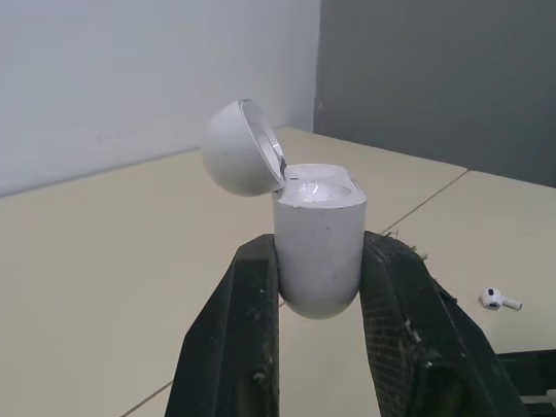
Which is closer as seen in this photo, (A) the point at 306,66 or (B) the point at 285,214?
(B) the point at 285,214

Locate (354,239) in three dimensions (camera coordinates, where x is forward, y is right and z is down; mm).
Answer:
(83, 16, 6)

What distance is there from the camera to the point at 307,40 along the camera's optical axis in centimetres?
89.5

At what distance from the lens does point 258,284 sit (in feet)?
0.238

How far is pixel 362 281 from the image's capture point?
0.086 metres

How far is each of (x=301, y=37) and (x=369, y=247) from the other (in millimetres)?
878

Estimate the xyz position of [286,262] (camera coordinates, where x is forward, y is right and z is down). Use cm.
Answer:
(8.5, 0.2, 1.1)

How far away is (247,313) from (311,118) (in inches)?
37.64

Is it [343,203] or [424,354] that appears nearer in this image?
[424,354]

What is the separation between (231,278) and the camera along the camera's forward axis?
75mm

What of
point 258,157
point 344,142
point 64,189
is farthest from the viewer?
point 344,142

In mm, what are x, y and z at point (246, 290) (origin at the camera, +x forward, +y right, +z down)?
(71, -6, 14)

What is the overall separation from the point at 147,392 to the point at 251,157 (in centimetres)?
20.0

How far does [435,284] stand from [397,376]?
17 millimetres

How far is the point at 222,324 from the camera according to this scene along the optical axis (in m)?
0.066

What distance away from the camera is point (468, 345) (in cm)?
6.1

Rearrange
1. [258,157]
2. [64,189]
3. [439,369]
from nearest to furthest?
1. [439,369]
2. [258,157]
3. [64,189]

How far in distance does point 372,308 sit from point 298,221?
0.073ft

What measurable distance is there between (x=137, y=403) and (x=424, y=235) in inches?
12.32

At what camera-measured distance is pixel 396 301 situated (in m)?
0.067

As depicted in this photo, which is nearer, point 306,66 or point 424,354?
point 424,354

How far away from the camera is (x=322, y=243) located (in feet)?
0.264

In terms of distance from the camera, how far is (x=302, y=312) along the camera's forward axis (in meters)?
0.089
